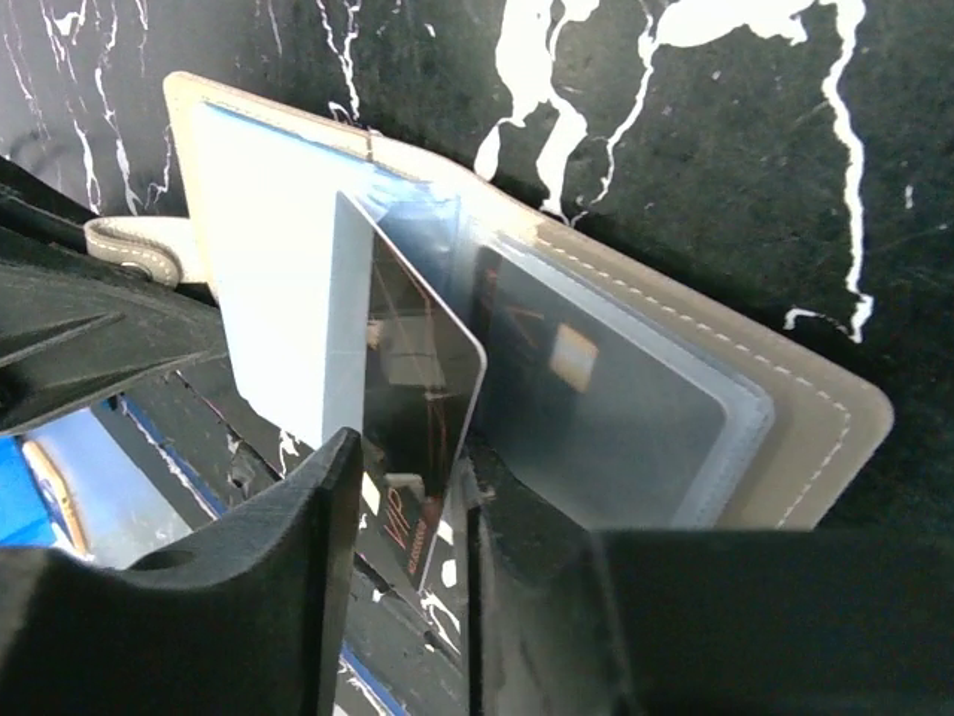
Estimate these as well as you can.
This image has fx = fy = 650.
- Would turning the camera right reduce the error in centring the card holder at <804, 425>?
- Yes.
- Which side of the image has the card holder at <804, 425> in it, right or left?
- Right.
